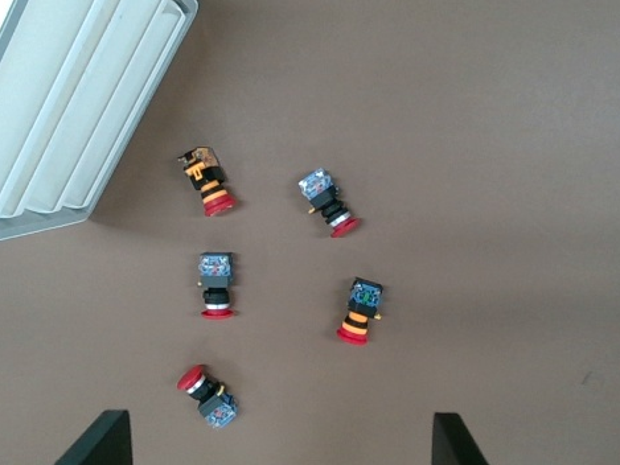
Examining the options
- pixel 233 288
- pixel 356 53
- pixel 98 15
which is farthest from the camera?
pixel 233 288

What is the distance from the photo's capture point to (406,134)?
0.60 meters

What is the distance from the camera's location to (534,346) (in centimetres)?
62.9

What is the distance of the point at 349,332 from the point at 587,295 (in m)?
0.30

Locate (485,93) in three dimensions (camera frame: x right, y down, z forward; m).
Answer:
(0.202, -0.160, 0.592)

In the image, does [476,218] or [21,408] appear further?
[21,408]

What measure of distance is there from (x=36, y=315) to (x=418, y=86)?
1.783 ft

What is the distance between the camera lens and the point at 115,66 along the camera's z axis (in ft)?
1.63

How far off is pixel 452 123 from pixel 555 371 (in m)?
0.34

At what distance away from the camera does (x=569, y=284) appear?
0.62 meters

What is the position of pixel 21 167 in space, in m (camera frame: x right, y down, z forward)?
(-0.231, -0.052, 0.411)

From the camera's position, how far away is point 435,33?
585 mm

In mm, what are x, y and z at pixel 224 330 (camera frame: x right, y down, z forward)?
(-107, 123, 636)

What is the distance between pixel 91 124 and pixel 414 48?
359mm

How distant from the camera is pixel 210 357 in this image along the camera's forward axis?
0.64 m

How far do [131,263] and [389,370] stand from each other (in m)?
0.35

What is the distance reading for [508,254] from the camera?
615mm

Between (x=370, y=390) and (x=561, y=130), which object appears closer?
(x=561, y=130)

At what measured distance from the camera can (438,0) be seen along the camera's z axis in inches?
22.83

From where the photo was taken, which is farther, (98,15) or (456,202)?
(456,202)

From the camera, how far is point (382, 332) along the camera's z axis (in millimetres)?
631

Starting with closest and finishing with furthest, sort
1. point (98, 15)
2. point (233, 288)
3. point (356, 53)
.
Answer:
point (98, 15) → point (356, 53) → point (233, 288)

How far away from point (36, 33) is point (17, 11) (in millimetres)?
33
